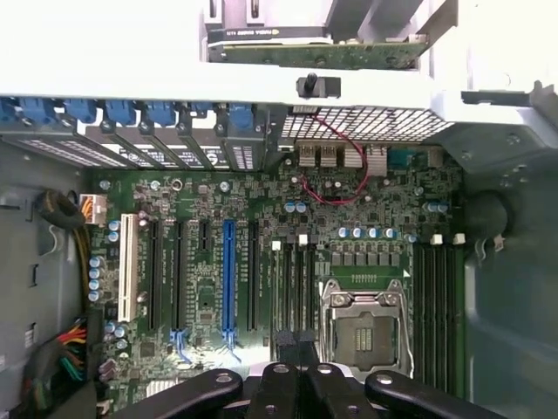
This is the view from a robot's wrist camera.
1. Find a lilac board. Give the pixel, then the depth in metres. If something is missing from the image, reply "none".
none
